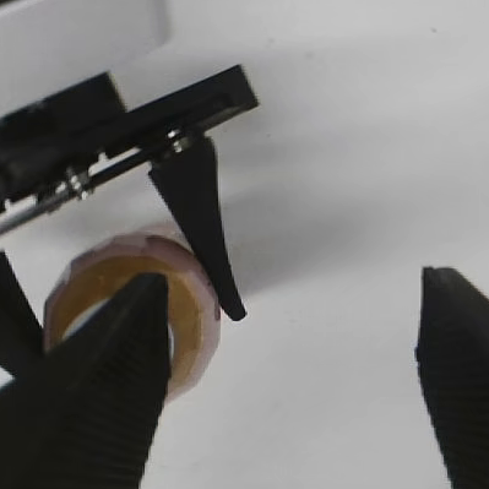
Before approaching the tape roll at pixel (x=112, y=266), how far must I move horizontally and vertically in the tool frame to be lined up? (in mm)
The in-plane displacement from the gripper axis to the tape roll at pixel (x=112, y=266) amounts to 65 millimetres left and 41 millimetres down.
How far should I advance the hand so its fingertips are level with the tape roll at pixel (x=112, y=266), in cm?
The remaining forward travel before the fingers are even with the tape roll at pixel (x=112, y=266) is 9 centimetres.
